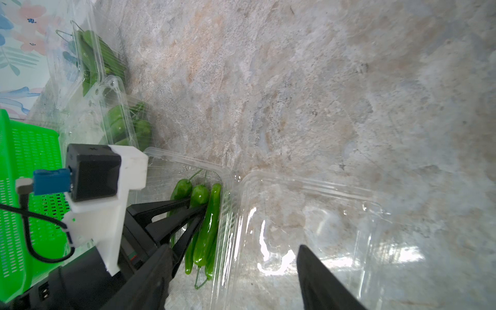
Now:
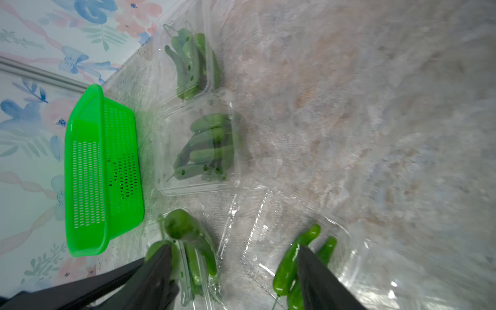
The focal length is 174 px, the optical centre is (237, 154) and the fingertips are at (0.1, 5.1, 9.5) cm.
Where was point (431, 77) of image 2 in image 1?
[276, 24]
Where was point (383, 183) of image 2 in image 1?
[262, 128]
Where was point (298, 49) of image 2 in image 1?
[181, 28]
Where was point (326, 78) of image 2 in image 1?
[206, 48]
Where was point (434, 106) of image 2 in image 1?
[282, 48]
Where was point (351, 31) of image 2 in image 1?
[216, 1]
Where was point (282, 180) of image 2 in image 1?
[191, 155]
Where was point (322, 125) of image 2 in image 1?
[211, 92]
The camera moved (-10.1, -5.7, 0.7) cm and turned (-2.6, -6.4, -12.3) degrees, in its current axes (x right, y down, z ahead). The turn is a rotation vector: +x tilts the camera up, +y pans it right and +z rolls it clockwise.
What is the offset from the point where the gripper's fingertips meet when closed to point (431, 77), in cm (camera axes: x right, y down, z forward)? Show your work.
Same point in image 1: (276, 24)
Lens distortion: small
With the camera's turn undone = (276, 24) rotated by (2.6, 6.4, 12.3) degrees = (329, 20)
Parallax in x = 329 - 431 = -102 px
Pixels from centre = 329 - 237 = 92 px
Depth = (focal length × move right - pixels from centre × move ahead) / parallax = (174 × (-10.1) - 92 × 0.7) / (-102) = (-1757.4 - 64.4) / (-102) = -1821.8 / (-102) = 17.9 cm
Right of the camera ≈ 20.1 cm
Down from the camera ≈ -7.4 cm
From the fingertips = (right, down, depth) - fingertips = (20.1, -7.4, 17.9) - (0.1, 5.1, 9.5) = (20.0, -12.5, 8.4) cm
Would the fingertips close on that exact spot? no
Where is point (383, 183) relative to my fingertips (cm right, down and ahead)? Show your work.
Same point in image 1: (262, 128)
Lens distortion: small
With the camera's turn undone = (262, 128) rotated by (2.6, 6.4, 12.3) degrees = (288, 127)
Parallax in x = 288 - 383 = -95 px
Pixels from centre = 288 - 237 = 51 px
Depth = (focal length × move right - pixels from centre × move ahead) / parallax = (174 × (-10.1) - 51 × 0.7) / (-95) = (-1757.4 - 35.7) / (-95) = -1793.1 / (-95) = 18.9 cm
Right of the camera ≈ 15.9 cm
Down from the camera ≈ 2.9 cm
From the fingertips = (right, down, depth) - fingertips = (15.9, 2.9, 18.9) - (0.1, 5.1, 9.5) = (15.8, -2.2, 9.4) cm
Would the fingertips close on that exact spot? no
